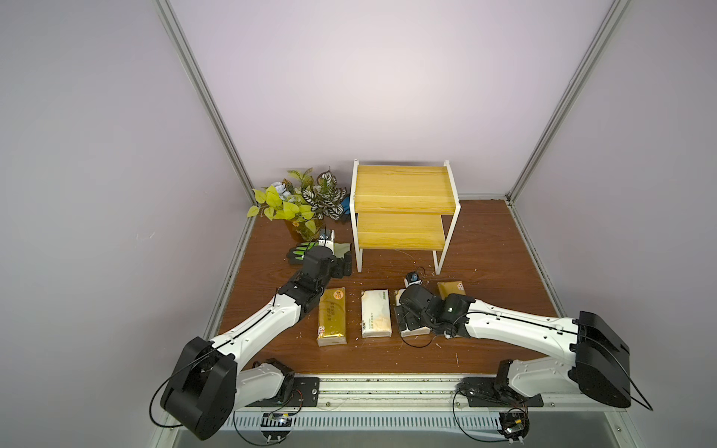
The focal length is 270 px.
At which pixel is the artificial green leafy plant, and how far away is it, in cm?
(303, 196), 84.8 cm
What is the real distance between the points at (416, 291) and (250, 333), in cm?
35.3
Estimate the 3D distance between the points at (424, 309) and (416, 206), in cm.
27.6
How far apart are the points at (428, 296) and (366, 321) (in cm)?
28.1
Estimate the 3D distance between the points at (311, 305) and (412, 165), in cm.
74.8
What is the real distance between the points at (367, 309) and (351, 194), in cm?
37.2
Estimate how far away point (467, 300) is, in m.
0.572
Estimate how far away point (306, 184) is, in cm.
99.1
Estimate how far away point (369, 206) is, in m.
0.748
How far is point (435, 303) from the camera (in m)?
0.620
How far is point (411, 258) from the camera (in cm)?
103.5
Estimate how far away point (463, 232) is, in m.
1.116
